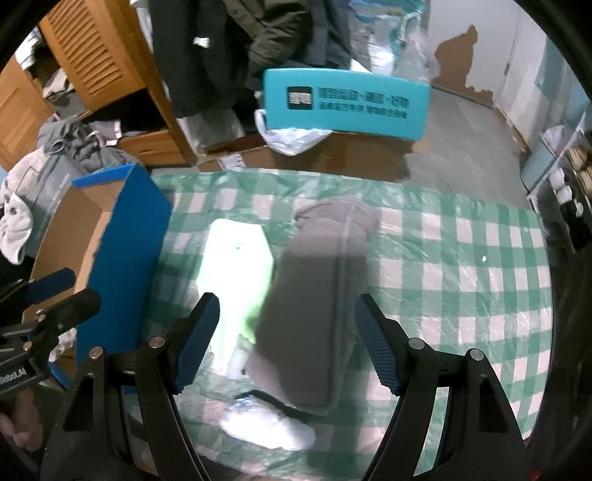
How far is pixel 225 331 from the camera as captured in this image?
23.7 cm

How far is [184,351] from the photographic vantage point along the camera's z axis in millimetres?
70

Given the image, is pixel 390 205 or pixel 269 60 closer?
pixel 390 205

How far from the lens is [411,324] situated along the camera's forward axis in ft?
0.75

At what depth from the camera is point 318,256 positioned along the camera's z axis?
20.7cm

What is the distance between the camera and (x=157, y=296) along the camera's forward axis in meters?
0.27

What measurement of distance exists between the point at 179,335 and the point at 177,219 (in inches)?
11.42

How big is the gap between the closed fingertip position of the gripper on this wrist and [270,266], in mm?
144

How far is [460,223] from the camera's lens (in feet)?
0.84

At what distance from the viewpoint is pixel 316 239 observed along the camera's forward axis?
0.21 m

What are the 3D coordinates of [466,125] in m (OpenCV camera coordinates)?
(0.996, -0.634, 0.851)

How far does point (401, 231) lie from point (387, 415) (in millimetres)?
229

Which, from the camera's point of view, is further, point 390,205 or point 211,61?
point 211,61

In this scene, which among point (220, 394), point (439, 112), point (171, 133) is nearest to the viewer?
point (220, 394)

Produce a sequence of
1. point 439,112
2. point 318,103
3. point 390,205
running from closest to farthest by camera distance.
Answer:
point 390,205, point 318,103, point 439,112

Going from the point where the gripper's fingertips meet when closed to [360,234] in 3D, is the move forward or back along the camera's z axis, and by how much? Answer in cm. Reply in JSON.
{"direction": "forward", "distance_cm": 7.9}

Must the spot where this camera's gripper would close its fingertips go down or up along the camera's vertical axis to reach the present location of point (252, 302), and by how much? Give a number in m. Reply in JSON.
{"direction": "down", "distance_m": 0.037}

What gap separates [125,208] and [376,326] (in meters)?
0.29

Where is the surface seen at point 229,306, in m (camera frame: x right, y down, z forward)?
(-0.066, 0.078, 0.254)

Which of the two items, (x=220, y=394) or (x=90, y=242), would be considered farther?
(x=90, y=242)

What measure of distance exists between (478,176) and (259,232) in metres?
1.00

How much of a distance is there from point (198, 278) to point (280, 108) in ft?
1.19

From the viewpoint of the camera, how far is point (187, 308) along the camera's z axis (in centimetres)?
24.8

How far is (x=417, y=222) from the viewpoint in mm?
269

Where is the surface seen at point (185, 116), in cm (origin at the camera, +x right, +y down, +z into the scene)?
(-26.1, -31.8, 48.6)

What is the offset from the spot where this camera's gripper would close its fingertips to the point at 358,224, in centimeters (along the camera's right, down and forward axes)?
(6.7, -5.1, 8.0)

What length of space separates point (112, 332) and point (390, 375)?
287 mm
